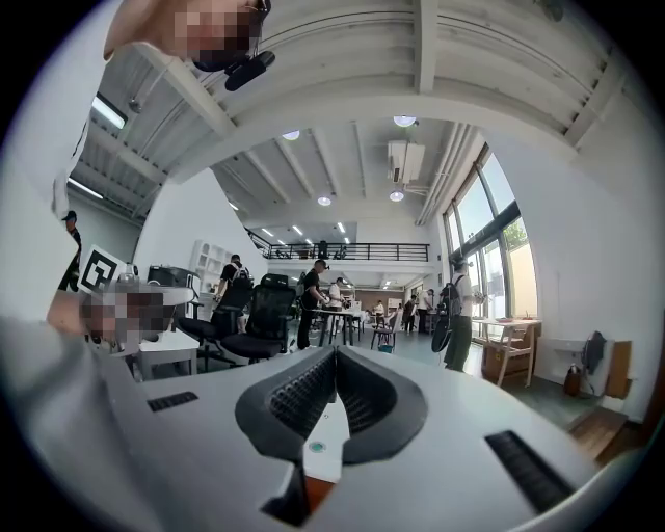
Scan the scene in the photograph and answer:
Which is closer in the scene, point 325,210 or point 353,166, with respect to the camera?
point 353,166

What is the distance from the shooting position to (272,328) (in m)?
1.657

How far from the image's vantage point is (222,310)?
1.372 meters

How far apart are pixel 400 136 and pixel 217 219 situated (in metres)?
6.368

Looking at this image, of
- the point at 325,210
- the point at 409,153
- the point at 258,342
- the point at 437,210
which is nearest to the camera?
the point at 258,342

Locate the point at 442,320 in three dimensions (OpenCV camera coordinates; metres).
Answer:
(1.488, 0.786, 1.888)

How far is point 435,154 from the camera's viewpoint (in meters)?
4.432

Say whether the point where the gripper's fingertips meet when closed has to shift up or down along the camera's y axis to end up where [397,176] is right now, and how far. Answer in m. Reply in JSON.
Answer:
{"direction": "up", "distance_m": 3.005}

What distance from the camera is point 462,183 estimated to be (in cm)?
402.7

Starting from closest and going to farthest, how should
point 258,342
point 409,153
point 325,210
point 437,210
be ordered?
point 258,342
point 409,153
point 437,210
point 325,210

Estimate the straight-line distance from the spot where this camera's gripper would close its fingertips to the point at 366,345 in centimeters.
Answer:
395.4

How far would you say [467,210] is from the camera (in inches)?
158.23

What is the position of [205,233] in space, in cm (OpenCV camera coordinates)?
(-334.6, -80.8, 324.8)

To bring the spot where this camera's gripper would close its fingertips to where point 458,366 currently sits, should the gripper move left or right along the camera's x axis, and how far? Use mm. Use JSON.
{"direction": "right", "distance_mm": 1626}

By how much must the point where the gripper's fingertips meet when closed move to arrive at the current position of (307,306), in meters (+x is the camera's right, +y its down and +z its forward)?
(-0.532, 0.700, 2.669)

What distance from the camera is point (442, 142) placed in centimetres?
392.3

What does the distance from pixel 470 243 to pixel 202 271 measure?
7.272 meters

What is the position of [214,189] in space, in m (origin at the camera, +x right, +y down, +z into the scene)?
(-3.400, -2.103, 3.448)

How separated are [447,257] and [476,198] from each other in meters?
2.507

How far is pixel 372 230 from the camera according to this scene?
7.517 m

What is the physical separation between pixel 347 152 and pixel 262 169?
3.836 metres

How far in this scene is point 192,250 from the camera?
2.914m

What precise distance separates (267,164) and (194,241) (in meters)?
4.980

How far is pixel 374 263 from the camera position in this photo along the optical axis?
22.893 feet

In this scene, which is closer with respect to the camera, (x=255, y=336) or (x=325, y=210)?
(x=255, y=336)

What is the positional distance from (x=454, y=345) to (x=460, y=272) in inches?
40.42

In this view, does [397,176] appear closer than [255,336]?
No
